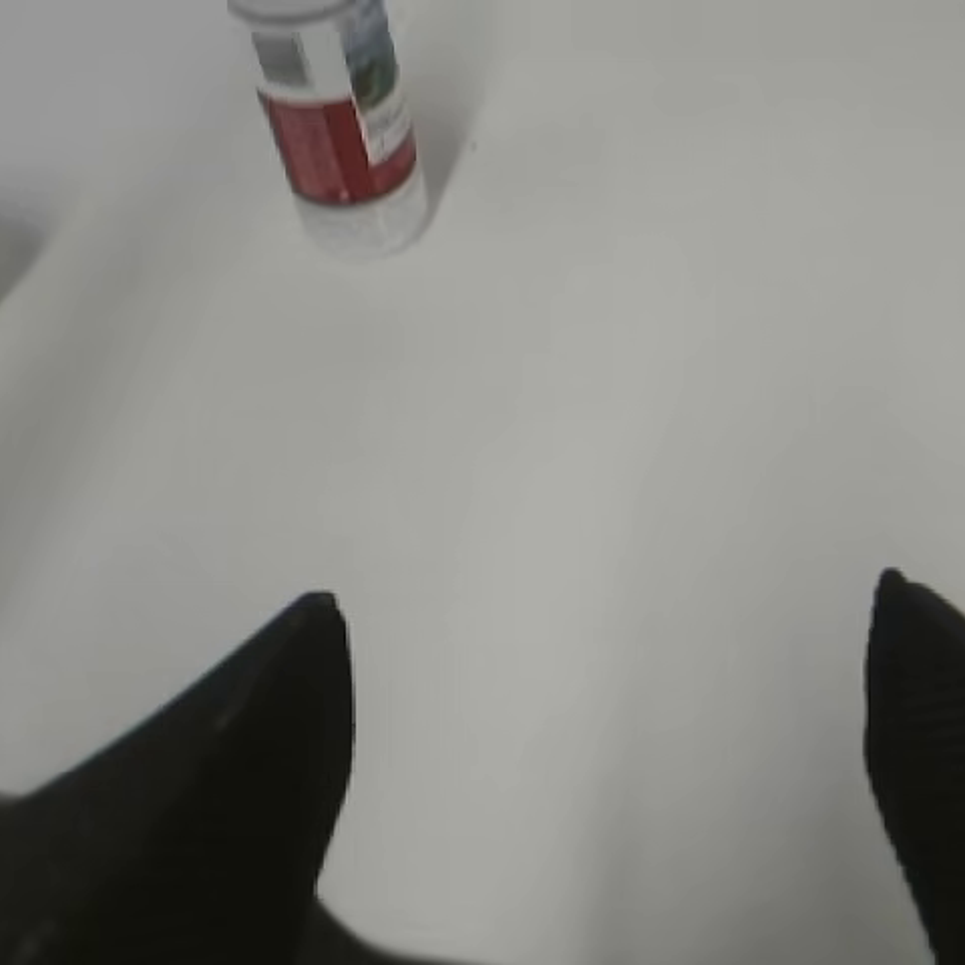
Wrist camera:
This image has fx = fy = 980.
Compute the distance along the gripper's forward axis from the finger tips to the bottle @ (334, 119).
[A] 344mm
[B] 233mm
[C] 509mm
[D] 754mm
A
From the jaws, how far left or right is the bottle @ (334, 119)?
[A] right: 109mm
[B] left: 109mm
B
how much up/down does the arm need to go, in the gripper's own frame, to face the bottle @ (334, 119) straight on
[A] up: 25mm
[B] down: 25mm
A
